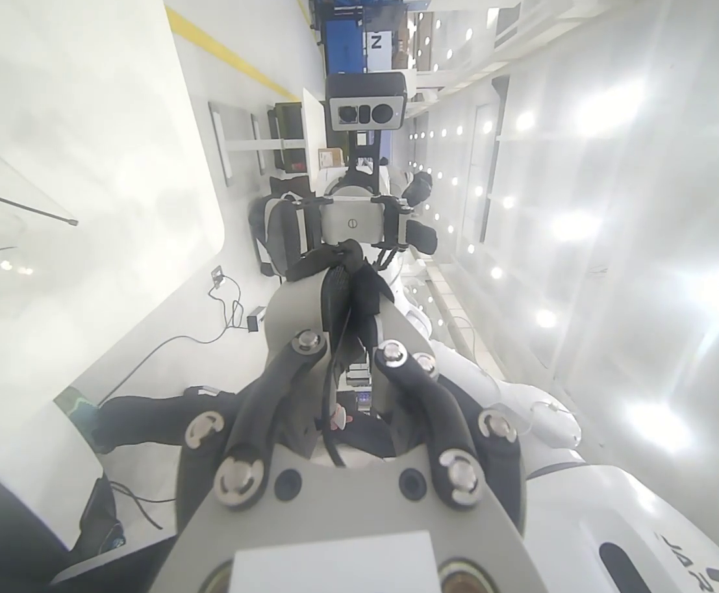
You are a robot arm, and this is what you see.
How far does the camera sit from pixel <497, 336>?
5.497 meters from the camera.
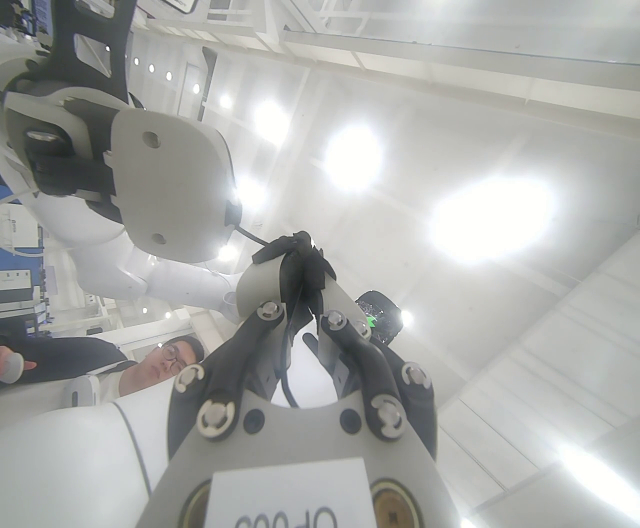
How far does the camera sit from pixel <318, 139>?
4.930 meters from the camera.
